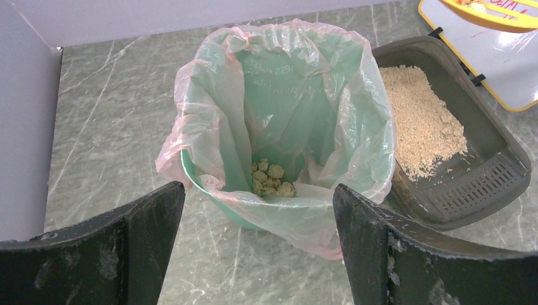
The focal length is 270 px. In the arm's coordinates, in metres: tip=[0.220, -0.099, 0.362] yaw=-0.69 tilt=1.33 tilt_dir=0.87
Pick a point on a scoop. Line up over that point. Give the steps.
Scoop: at (521, 23)
Going straight down, the gripper lands at: (255, 224)
Gap right in the picture ≈ 0.188 m
Gap up in the picture ≈ 0.125 m
Picture right, in the arm's axes = (cos(yaw), sin(yaw)) = (cos(-0.69), sin(-0.69)) = (0.771, -0.637)
Picture up, in the arm's axes = (-sin(yaw), cos(yaw)) = (0.637, 0.771)
Move = gap right · picture right + gap up · picture up = 0.188 · (0.771, -0.637) + 0.125 · (0.637, 0.771) = (0.225, -0.023) m
Target = tip + move = (0.220, -0.099) + (0.225, -0.023) = (0.445, -0.122) m
Distance to move = √(0.225² + (-0.023)²) = 0.226 m
Already lined up (within 0.02 m)? 0.226 ≥ 0.02, so no
